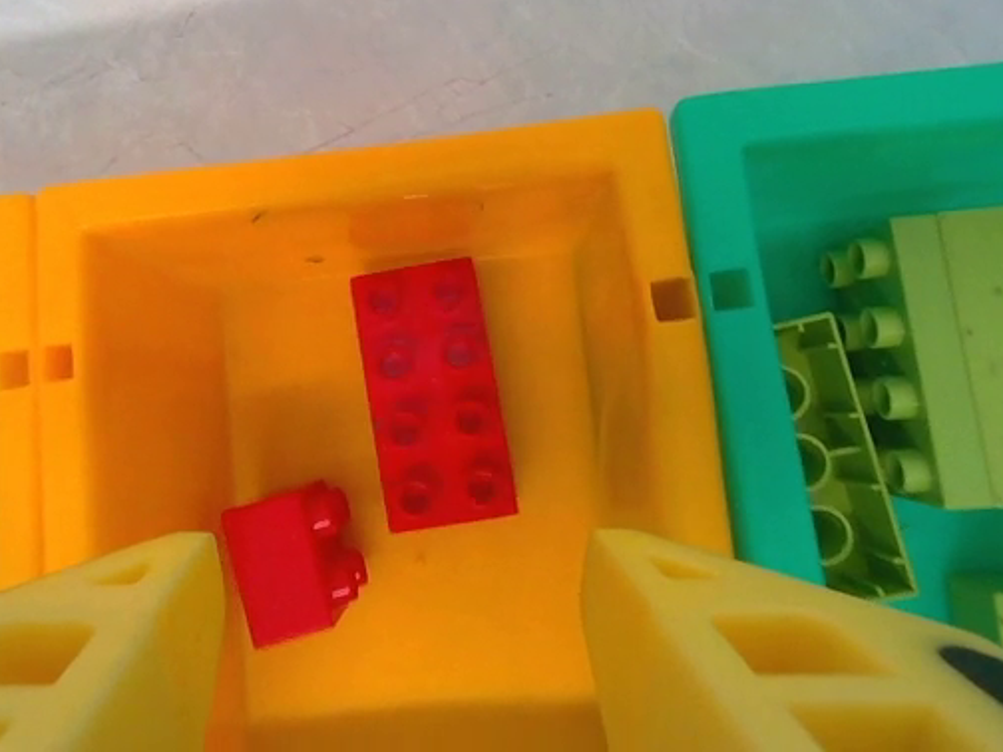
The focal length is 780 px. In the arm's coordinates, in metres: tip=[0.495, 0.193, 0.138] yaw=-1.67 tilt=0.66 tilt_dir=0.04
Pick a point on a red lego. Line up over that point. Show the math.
Red lego: at (420, 315)
Where the gripper would land: (442, 499)
Error right in the picture ~ -0.004 m
Error up in the picture ~ 0.044 m
Picture right, in the arm's axes = (cos(yaw), sin(yaw)) = (cos(-1.67), sin(-1.67)) = (-0.099, -0.995)
Picture up, in the arm's axes = (-sin(yaw), cos(yaw)) = (0.995, -0.099)
Move = error right * picture right + error up * picture up = -0.004 * (-0.099, -0.995) + 0.044 * (0.995, -0.099) = (0.044, 0.000) m
New position = tip + move = (0.495, 0.193) + (0.044, 0.000) = (0.539, 0.193) m
Distance to move = sqrt(0.044**2 + 0.000**2) = 0.044 m
Lined up to begin with (within 0.02 m)? 0.044 >= 0.02, so no
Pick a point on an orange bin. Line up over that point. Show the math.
Orange bin: at (200, 378)
Where the gripper would land: (442, 499)
Error right in the picture ~ -0.060 m
Error up in the picture ~ 0.029 m
Picture right, in the arm's axes = (cos(yaw), sin(yaw)) = (cos(-1.67), sin(-1.67)) = (-0.099, -0.995)
Picture up, in the arm's axes = (-sin(yaw), cos(yaw)) = (0.995, -0.099)
Move = error right * picture right + error up * picture up = -0.060 * (-0.099, -0.995) + 0.029 * (0.995, -0.099) = (0.035, 0.057) m
New position = tip + move = (0.495, 0.193) + (0.035, 0.057) = (0.530, 0.250) m
Distance to move = sqrt(0.035**2 + 0.057**2) = 0.067 m
Lined up to begin with (within 0.02 m)? 0.067 >= 0.02, so no
